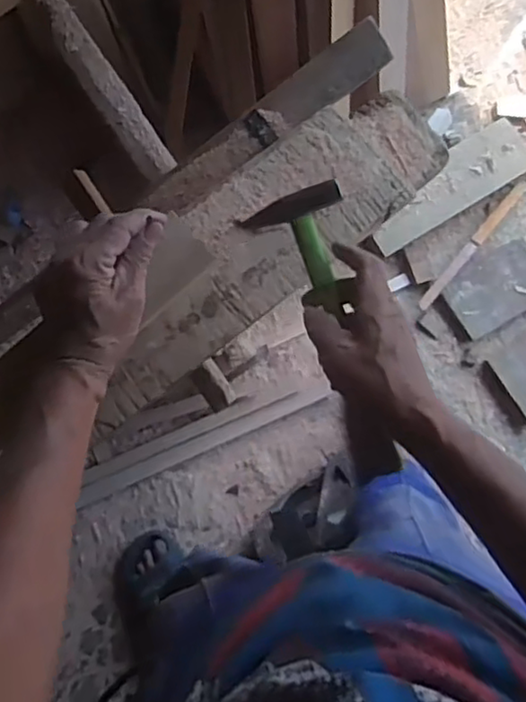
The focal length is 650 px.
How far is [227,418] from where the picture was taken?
1.332 m

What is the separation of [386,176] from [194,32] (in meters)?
0.506

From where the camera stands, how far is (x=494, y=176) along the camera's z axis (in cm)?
134.8

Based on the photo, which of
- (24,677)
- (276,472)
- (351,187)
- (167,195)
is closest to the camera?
(24,677)

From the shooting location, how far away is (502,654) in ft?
1.418

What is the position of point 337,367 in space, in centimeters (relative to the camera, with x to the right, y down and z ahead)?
(5.3, 0.8, 50.9)

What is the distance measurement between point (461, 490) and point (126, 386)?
1.050 feet

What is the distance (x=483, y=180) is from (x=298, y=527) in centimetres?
76.2

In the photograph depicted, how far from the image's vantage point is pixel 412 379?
0.498 metres

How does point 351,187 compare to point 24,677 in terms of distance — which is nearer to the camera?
point 24,677

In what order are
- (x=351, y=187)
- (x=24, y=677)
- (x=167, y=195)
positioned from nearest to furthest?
(x=24, y=677) < (x=351, y=187) < (x=167, y=195)

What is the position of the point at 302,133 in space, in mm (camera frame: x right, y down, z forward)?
(42, -236, 684)

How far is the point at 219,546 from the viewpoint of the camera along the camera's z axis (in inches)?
51.83

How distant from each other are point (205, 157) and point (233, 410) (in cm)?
67.7

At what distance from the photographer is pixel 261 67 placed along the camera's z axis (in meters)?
1.091

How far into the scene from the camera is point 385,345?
499mm

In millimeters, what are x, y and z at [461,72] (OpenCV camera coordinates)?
(436, -617, 1406)

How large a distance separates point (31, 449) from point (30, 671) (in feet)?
0.397

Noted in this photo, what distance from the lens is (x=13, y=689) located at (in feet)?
1.233

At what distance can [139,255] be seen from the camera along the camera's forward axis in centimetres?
48.8

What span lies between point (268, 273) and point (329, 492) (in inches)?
24.41

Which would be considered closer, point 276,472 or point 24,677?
point 24,677

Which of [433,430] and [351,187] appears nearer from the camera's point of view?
[433,430]
